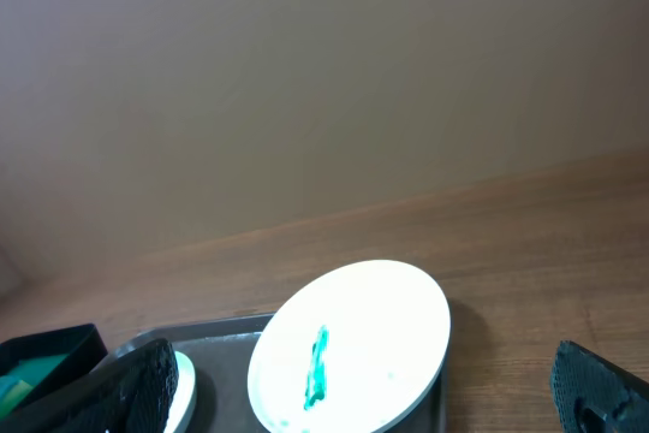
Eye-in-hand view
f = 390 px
hand lateral shift for the tray at (216, 343) ... Left 6.6 in
tool tip to the tray at (216, 343) along axis ... 10.5 in
